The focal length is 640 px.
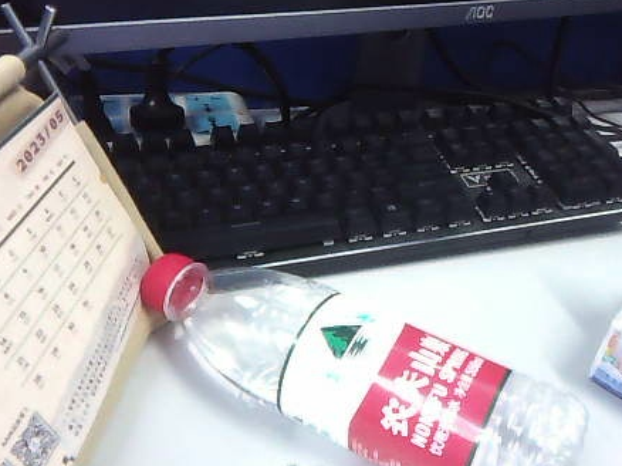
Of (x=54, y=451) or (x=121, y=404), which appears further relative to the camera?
(x=121, y=404)

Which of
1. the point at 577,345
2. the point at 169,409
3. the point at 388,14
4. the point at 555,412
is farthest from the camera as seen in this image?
the point at 388,14

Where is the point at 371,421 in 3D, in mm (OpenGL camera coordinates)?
(26, -80, -275)

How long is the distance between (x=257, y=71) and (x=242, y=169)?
7.22 inches

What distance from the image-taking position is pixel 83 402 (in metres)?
0.290

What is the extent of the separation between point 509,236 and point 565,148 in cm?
9.9

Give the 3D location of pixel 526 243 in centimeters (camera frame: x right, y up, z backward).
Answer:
(15.5, -0.8, -45.5)

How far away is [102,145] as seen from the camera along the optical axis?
18.11 inches

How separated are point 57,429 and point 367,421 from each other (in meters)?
0.126

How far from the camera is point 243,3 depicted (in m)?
0.381

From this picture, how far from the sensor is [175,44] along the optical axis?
0.374 metres

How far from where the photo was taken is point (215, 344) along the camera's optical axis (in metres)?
0.327

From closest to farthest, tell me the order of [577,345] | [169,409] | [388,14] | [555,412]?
1. [555,412]
2. [169,409]
3. [577,345]
4. [388,14]

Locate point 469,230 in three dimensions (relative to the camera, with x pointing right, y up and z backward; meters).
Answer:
(0.106, 0.001, -0.426)

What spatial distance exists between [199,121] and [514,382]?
0.346 metres

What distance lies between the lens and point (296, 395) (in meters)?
0.293

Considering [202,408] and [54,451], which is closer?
[54,451]

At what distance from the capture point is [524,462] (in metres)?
0.255

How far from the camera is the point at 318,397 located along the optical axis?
28.8 centimetres

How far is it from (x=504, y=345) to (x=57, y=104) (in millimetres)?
271

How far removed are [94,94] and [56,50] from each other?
151mm

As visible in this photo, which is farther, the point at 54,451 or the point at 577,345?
the point at 577,345

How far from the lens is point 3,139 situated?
27.1 cm
